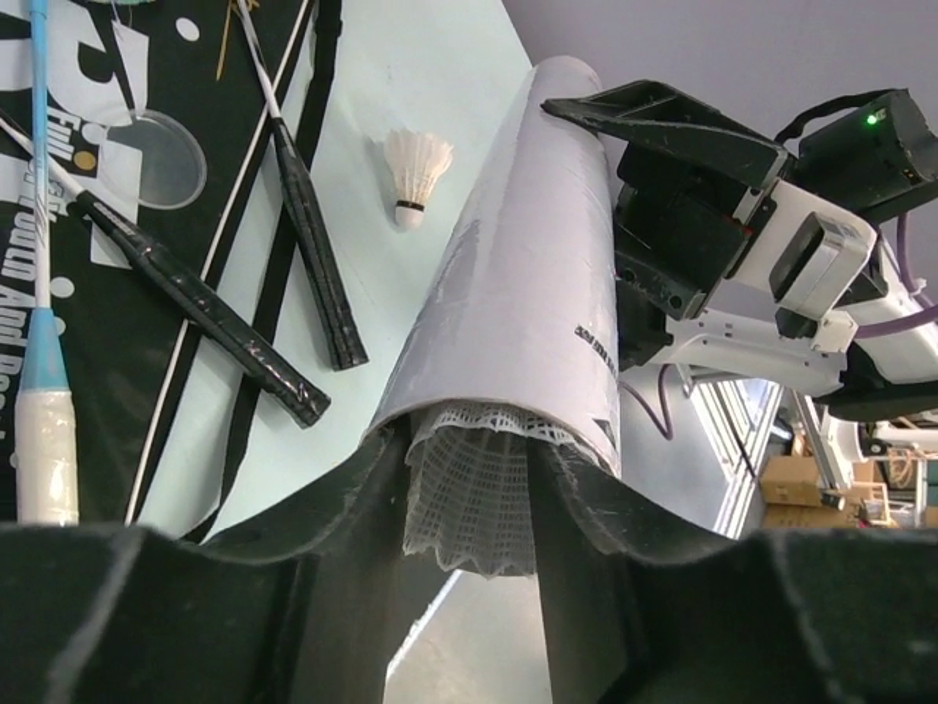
Suppose I flip the picture like a mirror. Where does the black-wrapped racket handle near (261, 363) land relative to the white shuttlecock: left or right?
Answer: right
If this photo is mirrored horizontally, which side of the white shuttlecock will the black-wrapped racket handle be on, left or right?
Answer: right
With y growing downward, would a filter keeping objects whose y is smaller than the y of the white shuttlecock keep the black-wrapped racket handle?
Answer: no
